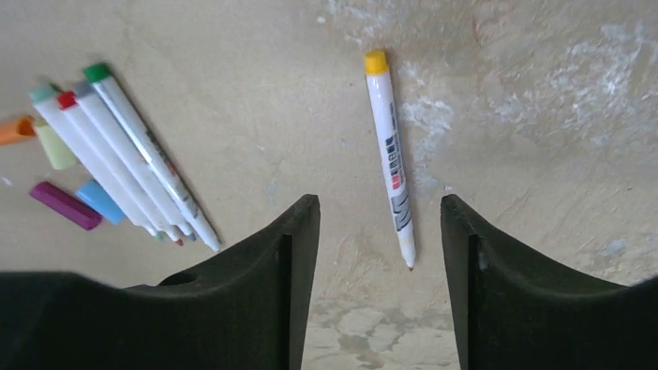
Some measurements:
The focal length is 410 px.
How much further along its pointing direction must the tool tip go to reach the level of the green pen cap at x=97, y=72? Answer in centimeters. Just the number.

7.4

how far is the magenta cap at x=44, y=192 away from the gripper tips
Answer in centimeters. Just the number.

23.5

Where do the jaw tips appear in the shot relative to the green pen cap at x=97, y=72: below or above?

below

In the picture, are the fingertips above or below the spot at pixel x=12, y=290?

above

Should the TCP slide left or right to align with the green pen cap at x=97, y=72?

left

